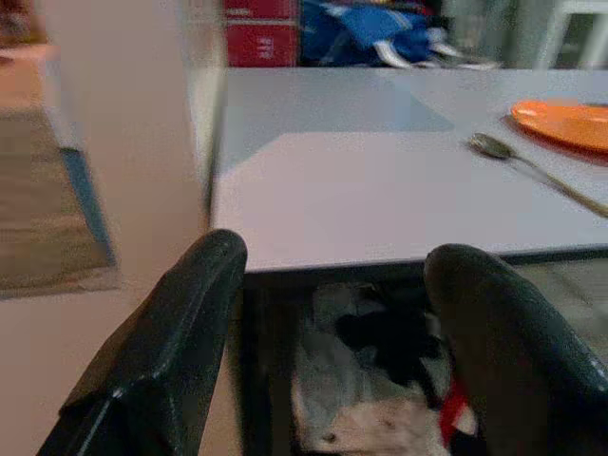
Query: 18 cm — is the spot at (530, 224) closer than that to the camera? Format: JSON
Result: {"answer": false}
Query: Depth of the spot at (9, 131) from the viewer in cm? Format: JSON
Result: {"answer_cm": 28.6}
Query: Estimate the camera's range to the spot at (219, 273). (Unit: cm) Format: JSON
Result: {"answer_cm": 8.2}
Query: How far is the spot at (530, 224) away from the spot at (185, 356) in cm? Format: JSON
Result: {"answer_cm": 33.6}
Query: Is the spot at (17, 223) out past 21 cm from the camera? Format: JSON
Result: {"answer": true}
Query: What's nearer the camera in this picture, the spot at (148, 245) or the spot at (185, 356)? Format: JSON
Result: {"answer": "spot at (185, 356)"}
